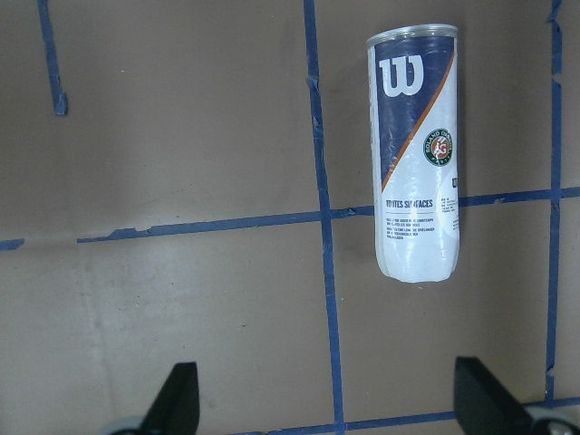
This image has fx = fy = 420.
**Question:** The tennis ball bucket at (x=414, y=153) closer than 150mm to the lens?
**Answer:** No

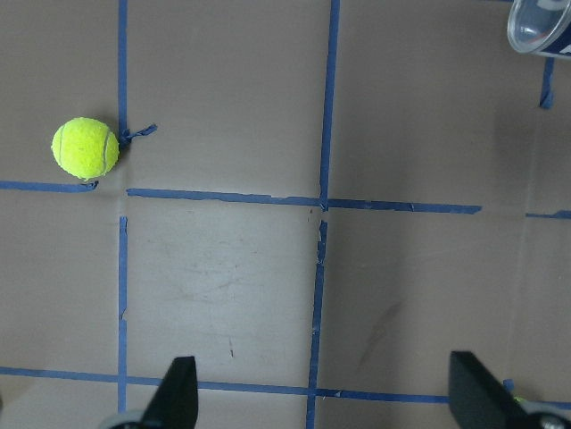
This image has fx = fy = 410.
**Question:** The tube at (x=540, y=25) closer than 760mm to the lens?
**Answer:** Yes

